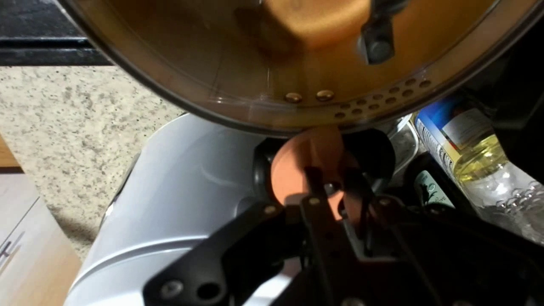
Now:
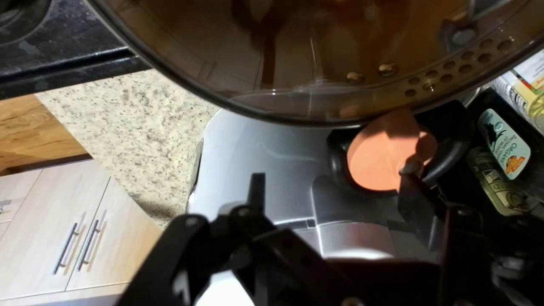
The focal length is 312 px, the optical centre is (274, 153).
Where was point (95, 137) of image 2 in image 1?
[22, 134]
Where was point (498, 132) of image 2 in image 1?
[430, 193]
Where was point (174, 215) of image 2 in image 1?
[96, 239]
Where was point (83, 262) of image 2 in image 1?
out of view
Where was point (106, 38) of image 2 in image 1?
[57, 25]
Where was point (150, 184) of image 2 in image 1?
[75, 198]
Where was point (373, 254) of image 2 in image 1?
[286, 280]
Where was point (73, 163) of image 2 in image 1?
[2, 175]
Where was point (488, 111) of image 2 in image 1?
[424, 173]
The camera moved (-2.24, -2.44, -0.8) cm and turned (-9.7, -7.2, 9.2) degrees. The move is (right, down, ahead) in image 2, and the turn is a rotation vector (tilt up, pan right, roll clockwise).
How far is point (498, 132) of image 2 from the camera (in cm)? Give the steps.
In image 1: (430, 193)
Lens distortion: small
Corrected for the turn = (430, 193) rotated by (9.7, 7.2, -9.2) degrees = (483, 110)
Disparity in y = 110 - 132 = -22 px
Pixels from centre = 110 - 153 = -43 px
Depth = (focal length * move down - pixels from centre * move ahead) / disparity = (312 * (-2.44) - (-43) * (-0.8)) / (-22) = (-761.28 - 34.4) / (-22) = -795.68 / (-22) = 36.2 cm
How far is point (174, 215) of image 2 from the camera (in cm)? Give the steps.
In image 1: (96, 239)
Lens distortion: small
Corrected for the turn = (96, 239) rotated by (9.7, 7.2, -9.2) degrees = (160, 203)
Disparity in x = 160 - 174 = -14 px
Pixels from centre = 160 - 274 = -114 px
Depth = (focal length * move right - pixels from centre * move ahead) / disparity = (312 * (-2.24) - (-114) * (-0.8)) / (-14) = (-698.88 - 91.2) / (-14) = -790.08 / (-14) = 56.4 cm
